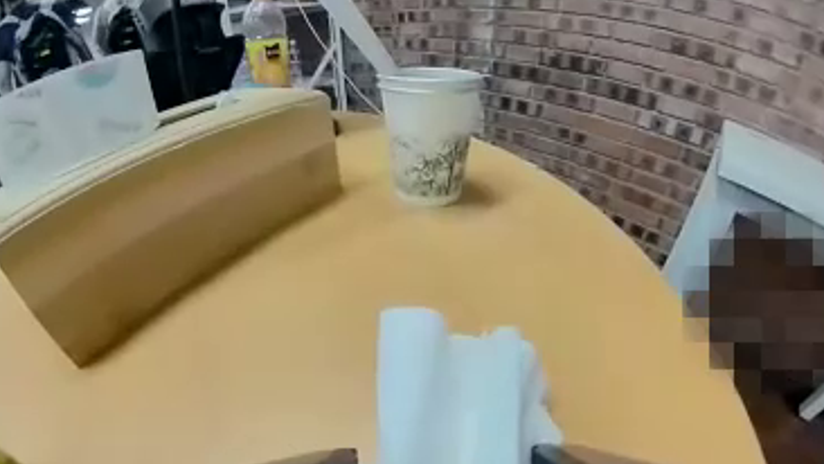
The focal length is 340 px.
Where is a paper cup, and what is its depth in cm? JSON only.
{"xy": [433, 138], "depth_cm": 22.0}
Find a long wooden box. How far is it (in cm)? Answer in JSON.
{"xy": [165, 221], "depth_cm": 15.6}
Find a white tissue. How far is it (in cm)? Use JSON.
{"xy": [455, 447], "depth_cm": 8.6}
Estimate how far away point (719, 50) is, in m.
0.663
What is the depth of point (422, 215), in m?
0.252
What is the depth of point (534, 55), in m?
1.027
